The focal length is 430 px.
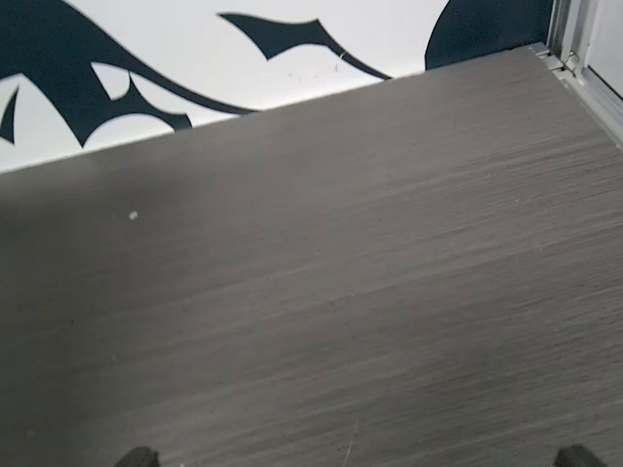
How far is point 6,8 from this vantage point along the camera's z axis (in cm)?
41.3

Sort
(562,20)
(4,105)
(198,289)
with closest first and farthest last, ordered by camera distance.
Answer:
(198,289)
(562,20)
(4,105)

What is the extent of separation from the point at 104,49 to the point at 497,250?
399mm

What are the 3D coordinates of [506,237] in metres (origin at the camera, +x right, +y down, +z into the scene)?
(0.139, 0.003, 0.292)

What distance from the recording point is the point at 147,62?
449mm

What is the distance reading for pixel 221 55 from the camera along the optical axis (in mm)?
446

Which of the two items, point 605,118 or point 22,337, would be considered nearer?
point 22,337

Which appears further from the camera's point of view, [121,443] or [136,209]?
[136,209]

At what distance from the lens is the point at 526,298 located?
257 millimetres

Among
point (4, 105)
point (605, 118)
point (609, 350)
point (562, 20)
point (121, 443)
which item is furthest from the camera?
point (4, 105)

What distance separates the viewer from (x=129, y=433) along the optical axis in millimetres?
259

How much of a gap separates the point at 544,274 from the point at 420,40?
28.1 cm

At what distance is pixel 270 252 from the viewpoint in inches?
12.90

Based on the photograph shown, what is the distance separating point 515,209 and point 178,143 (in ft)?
1.078

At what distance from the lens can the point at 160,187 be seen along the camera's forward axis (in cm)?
41.3

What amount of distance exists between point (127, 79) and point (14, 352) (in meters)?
0.260

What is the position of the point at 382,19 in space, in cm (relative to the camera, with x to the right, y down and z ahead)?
(7.3, -20.2, 42.5)

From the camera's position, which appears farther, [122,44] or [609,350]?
[122,44]

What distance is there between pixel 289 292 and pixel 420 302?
3.48 inches

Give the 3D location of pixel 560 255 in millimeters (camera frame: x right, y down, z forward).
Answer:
(169, 14, 274)

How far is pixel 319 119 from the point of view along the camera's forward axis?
44.4cm

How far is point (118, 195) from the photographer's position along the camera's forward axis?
1.371 feet

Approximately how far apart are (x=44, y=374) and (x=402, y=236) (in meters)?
0.247
